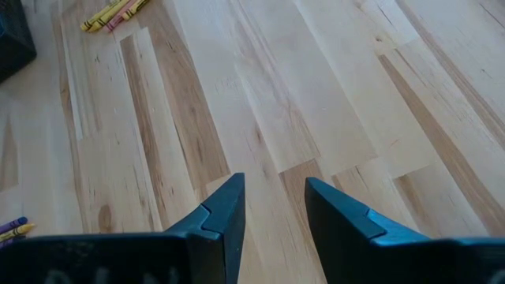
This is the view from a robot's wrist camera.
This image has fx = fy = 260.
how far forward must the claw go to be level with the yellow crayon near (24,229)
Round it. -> Around 6 inches.
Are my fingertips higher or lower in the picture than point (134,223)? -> Higher.
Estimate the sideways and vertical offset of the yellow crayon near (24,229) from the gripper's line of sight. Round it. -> Left by 11 inches, down by 6 inches.
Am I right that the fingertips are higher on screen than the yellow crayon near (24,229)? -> Yes.
